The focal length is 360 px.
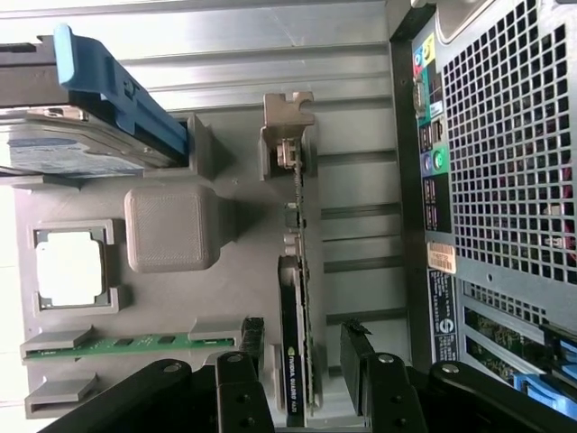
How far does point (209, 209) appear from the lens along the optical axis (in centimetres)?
12.1

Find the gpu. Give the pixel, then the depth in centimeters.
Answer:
[294, 360], 18.5 centimeters

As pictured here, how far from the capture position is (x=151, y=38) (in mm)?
257

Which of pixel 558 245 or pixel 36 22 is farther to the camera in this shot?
pixel 36 22

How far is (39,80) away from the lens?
104 millimetres

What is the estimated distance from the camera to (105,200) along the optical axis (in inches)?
9.87

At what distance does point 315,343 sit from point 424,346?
7.8cm

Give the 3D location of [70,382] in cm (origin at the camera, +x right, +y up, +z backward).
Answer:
(-15.3, -11.4, -24.8)

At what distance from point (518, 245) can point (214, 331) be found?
0.599 ft

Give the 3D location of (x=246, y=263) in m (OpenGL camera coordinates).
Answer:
(-0.030, -0.031, -0.259)

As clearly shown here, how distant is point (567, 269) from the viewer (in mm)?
128

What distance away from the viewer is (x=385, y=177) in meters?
0.265

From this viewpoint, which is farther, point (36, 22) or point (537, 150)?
point (36, 22)

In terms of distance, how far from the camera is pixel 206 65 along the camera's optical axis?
0.259 meters

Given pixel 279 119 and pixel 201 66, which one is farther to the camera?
pixel 201 66

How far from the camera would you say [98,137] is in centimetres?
13.7

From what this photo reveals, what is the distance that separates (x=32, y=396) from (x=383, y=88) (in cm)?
32.3

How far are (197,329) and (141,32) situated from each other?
218 mm
